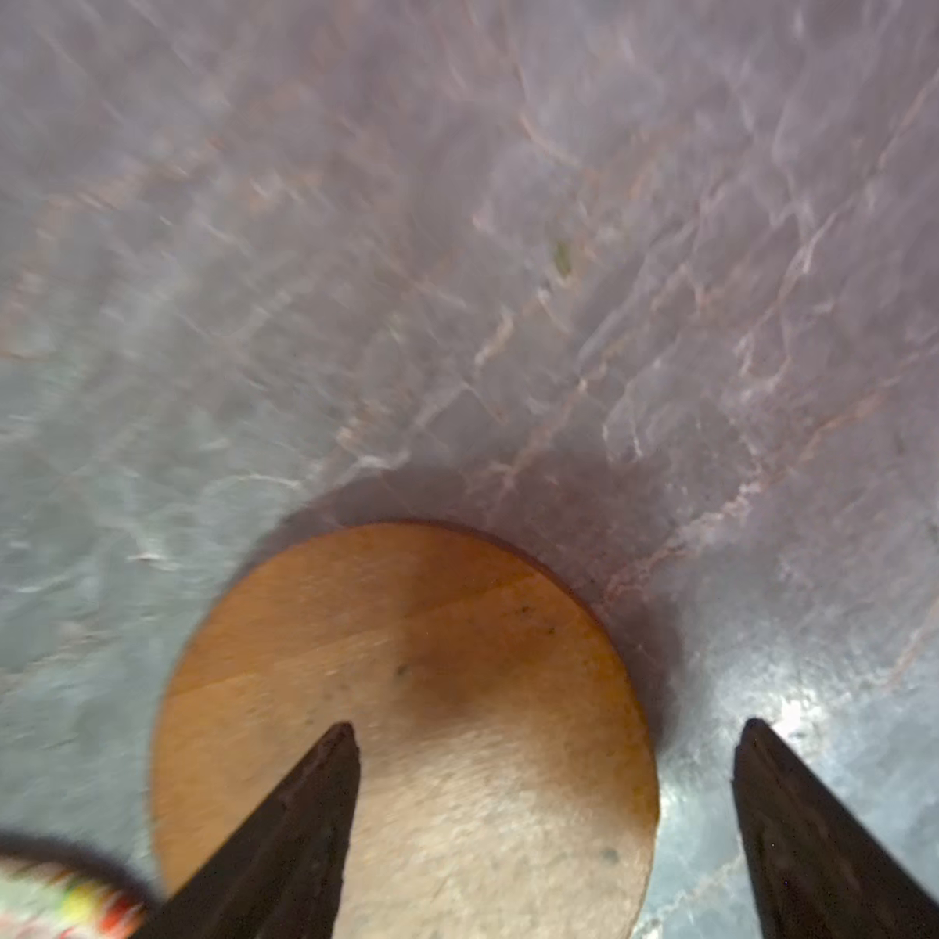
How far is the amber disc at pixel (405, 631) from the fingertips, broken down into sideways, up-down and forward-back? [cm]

Left 3 cm; up 1 cm; forward 2 cm.

